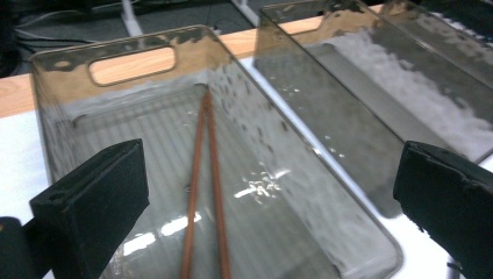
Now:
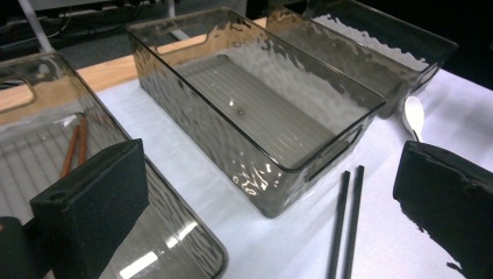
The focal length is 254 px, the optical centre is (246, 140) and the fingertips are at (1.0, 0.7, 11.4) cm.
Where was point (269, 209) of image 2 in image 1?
[387, 209]
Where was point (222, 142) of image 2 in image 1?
[352, 136]
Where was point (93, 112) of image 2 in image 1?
[229, 85]
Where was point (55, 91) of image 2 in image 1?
[193, 61]
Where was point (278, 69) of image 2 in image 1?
[396, 68]
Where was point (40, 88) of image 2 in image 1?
[182, 57]
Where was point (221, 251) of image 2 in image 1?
[396, 246]
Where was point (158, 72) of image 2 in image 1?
[287, 54]
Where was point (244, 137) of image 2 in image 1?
[389, 132]
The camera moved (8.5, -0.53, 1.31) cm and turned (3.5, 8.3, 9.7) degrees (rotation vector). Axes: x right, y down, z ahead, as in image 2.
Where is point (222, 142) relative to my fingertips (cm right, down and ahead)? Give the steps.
Same point in image 1: (352, 136)
Lens distortion: small
Corrected for the turn = (352, 136) rotated by (-3.5, -8.3, -9.7) degrees = (310, 137)
Shift in x = 310 - 222 = 88 px
Pixels from centre = 310 - 246 = 64 px
Depth = (focal length · move right - pixels from centre · move ahead) / shift = (254 · 8.5 - 64 · 1.31) / 88 = (2159 - 83.84) / 88 = 2075.16 / 88 = 23.6 cm
Right of the camera = (x - centre x) · depth / focal length = (222 - 246) · 23.6 / 254 = -2.2 cm
Down from the camera = (y - centre y) · depth / focal length = (142 - 140) · 23.6 / 254 = 0.2 cm
From the fingertips = (right, down, depth) - fingertips = (-2.2, 0.2, 23.6) - (1.0, 0.7, 11.4) = (-3.2, -0.5, 12.2) cm
Between the fingers? no
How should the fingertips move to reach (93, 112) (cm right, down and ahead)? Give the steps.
Same point in image 1: (229, 85)
Lens distortion: small
Corrected for the turn = (229, 85) rotated by (-3.5, -8.3, -9.7) degrees = (184, 107)
Shift in x = 184 - 93 = 91 px
Pixels from centre = 184 - 246 = -62 px
Depth = (focal length · move right - pixels from centre · move ahead) / shift = (254 · 8.5 - (-62) · 1.31) / 91 = (2159 - (-81.22)) / 91 = 2240.22 / 91 = 24.6 cm
Right of the camera ≈ -15.0 cm
Down from the camera ≈ -2.7 cm
From the fingertips = (right, down, depth) - fingertips = (-15.0, -2.7, 24.6) - (1.0, 0.7, 11.4) = (-16.0, -3.4, 13.2) cm
Between the fingers? no
